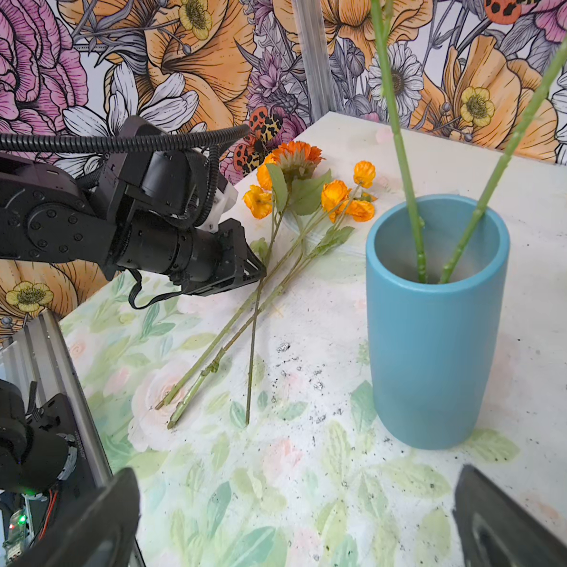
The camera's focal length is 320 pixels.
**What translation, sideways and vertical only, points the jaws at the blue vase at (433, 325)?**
7.5 centimetres right and 0.1 centimetres up, roughly.

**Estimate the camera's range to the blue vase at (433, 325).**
Approximately 16.9 centimetres.

